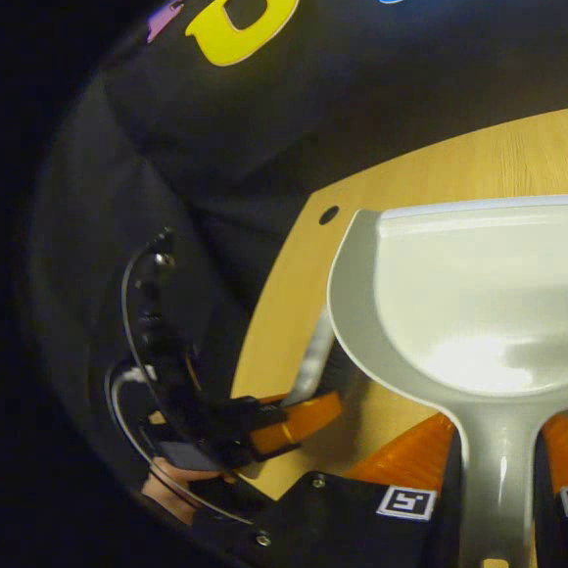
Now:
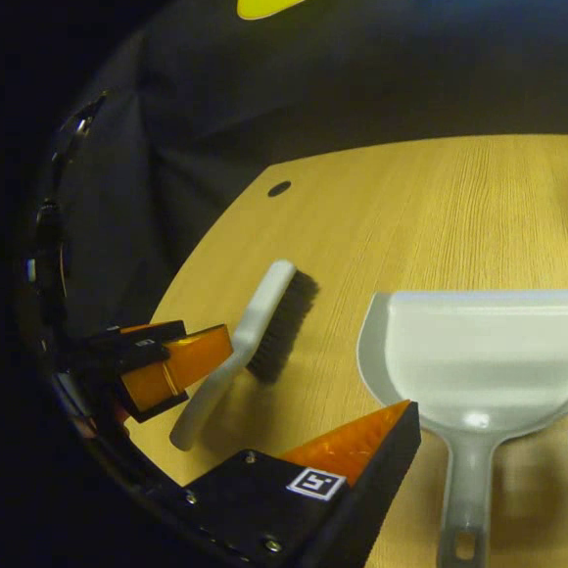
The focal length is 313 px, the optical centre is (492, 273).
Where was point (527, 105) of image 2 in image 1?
[544, 83]
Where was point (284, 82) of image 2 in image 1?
[295, 117]
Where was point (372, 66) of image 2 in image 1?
[377, 81]
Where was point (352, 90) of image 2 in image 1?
[366, 108]
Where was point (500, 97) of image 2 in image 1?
[515, 81]
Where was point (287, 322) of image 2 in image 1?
hidden
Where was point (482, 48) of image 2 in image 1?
[478, 38]
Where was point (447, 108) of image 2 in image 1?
[466, 103]
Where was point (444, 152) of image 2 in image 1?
[478, 146]
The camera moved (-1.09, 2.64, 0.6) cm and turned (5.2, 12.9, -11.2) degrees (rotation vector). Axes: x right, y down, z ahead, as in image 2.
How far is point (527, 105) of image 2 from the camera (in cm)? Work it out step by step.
Same point in image 1: (544, 83)
Lens distortion: too large to triangulate
Depth ≈ 48.5 cm
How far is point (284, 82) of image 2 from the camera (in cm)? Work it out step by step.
Same point in image 1: (295, 117)
Lens distortion: too large to triangulate
Depth ≈ 38.8 cm
